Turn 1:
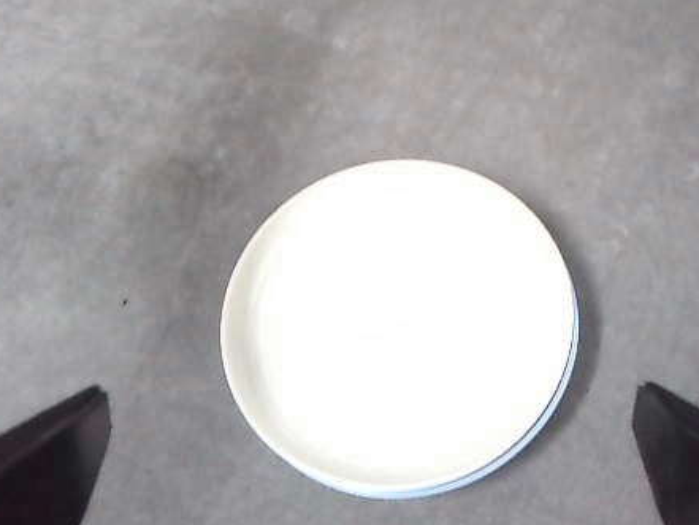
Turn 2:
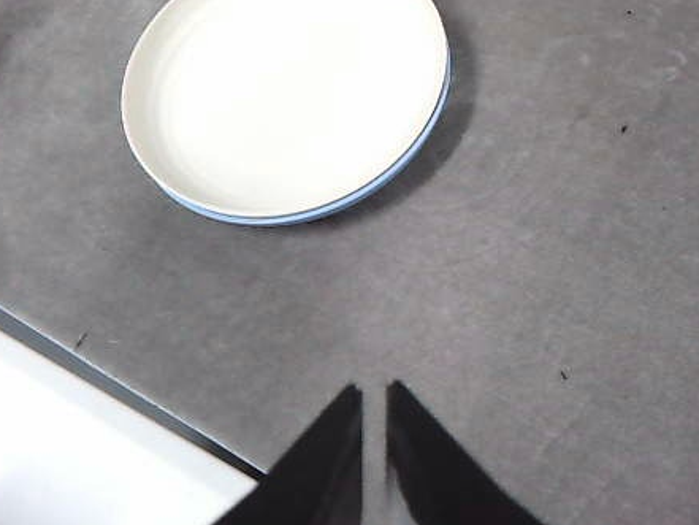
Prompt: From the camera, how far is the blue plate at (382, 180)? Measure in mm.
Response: 394 mm.

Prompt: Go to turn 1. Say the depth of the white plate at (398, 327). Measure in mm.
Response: 434 mm.

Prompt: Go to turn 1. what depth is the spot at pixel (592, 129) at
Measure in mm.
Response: 477 mm.

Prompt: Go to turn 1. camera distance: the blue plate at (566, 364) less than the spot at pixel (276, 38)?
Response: Yes.

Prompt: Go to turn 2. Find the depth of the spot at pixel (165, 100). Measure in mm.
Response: 470 mm.

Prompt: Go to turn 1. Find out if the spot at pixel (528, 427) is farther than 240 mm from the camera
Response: Yes.

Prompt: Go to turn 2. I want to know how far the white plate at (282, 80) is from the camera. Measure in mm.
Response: 459 mm.

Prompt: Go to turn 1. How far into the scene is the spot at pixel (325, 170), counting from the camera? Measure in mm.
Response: 517 mm.

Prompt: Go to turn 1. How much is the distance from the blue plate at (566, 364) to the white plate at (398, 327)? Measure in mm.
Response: 102 mm.

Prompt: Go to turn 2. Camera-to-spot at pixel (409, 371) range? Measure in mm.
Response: 361 mm.

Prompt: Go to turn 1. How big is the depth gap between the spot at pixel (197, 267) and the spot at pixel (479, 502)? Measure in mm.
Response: 118 mm.

